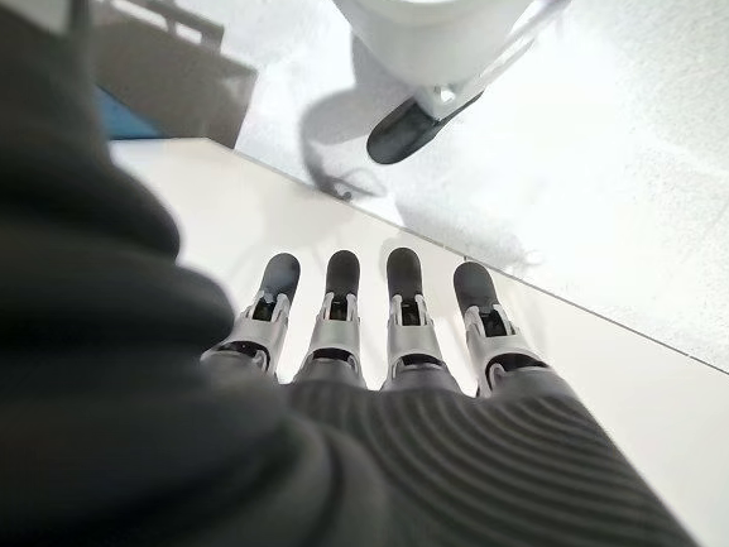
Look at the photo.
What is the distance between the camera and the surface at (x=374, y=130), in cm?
About 55.4 cm.
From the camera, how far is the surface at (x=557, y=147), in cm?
About 53.5 cm.
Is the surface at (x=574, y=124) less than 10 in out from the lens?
No.
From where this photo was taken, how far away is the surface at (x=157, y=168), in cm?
About 36.3 cm.
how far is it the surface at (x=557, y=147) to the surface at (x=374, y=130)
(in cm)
About 25.3 cm.
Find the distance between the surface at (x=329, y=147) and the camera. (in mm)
About 578 mm.
